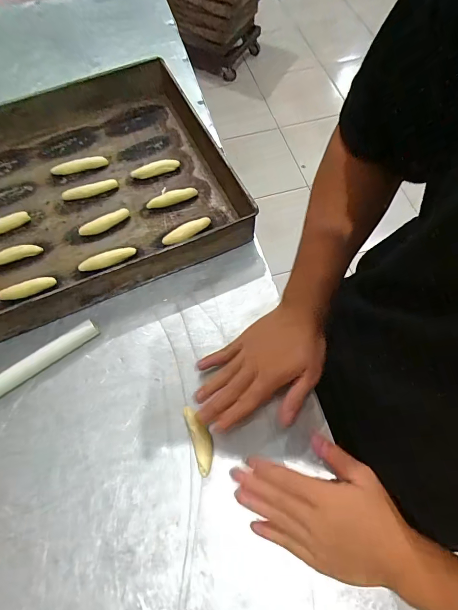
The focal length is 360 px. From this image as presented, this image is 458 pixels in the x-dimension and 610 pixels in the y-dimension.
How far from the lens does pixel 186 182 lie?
54.3 cm

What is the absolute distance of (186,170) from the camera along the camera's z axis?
1.817ft

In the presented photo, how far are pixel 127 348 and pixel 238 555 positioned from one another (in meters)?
0.248

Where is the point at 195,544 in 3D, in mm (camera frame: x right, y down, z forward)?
(-33, 234, 353)

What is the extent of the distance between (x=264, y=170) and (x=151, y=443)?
170.3 centimetres

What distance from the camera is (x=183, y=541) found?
354 mm

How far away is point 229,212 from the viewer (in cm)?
52.0

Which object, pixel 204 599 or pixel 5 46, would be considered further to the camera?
pixel 5 46

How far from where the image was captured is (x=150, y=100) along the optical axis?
1.972 ft

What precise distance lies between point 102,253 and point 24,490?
28.6cm

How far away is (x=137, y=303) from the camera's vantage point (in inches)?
18.43

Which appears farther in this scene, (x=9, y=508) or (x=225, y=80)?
(x=225, y=80)

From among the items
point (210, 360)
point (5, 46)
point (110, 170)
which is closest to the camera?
point (210, 360)

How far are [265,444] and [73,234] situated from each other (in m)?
0.375

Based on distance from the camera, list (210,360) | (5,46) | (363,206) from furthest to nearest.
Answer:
(5,46) > (210,360) > (363,206)

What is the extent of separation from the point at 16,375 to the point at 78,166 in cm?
32.3

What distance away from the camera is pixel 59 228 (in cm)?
51.4

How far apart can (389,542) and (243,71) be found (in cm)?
231.1

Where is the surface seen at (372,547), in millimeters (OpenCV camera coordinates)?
(124, 210, 312)

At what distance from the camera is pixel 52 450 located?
39.3 cm

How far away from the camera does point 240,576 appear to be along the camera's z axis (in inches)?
13.46

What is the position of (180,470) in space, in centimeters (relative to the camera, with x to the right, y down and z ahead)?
(-5.1, 17.4, 38.1)

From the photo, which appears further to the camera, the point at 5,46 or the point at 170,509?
the point at 5,46
